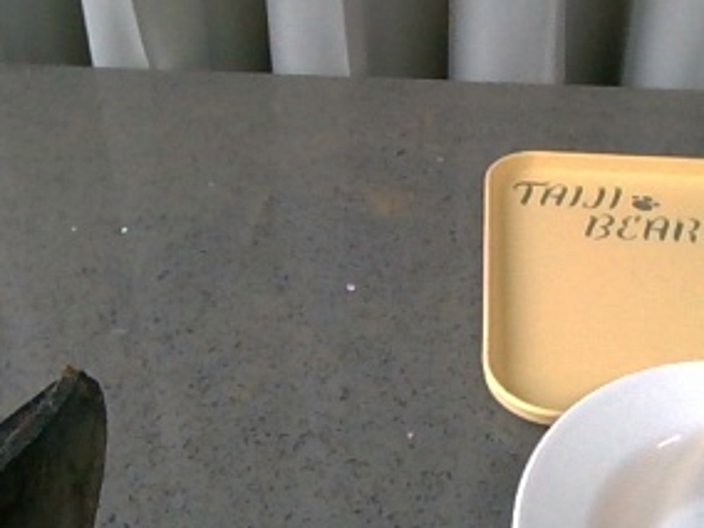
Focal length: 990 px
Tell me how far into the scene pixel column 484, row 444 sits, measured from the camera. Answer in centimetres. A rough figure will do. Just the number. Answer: 42
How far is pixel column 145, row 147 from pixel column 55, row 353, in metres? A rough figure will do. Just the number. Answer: 0.21
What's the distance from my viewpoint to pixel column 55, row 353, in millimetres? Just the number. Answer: 482
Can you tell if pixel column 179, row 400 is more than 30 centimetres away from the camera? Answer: yep
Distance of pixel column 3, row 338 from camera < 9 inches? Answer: nope
